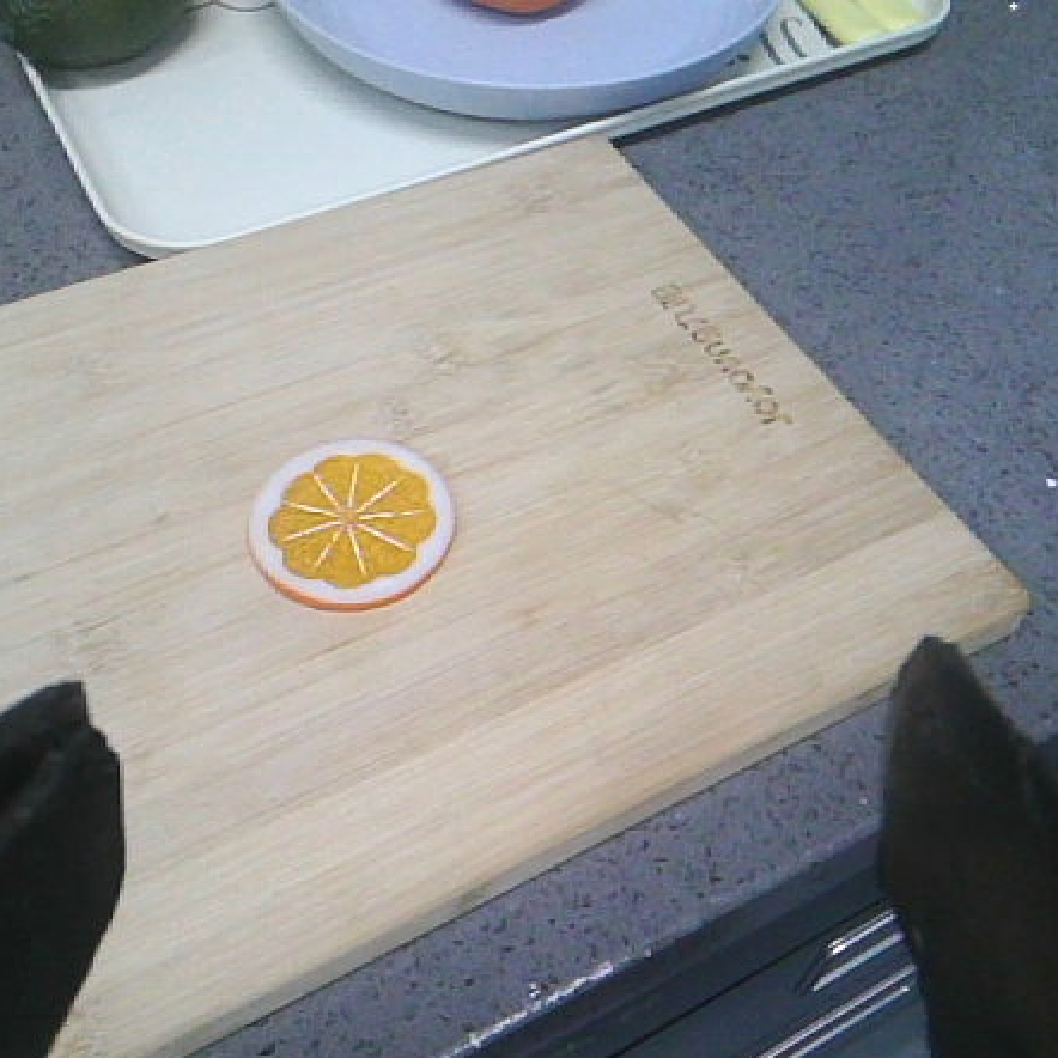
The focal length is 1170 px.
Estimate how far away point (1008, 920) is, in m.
0.087
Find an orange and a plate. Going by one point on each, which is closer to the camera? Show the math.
Orange: at (350, 525), depth: about 32.9 cm
Plate: at (594, 58), depth: about 49.8 cm
Comparison: 32.9 < 49.8
Closer to the camera: orange
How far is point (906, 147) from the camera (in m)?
0.461
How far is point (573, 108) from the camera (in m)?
0.448
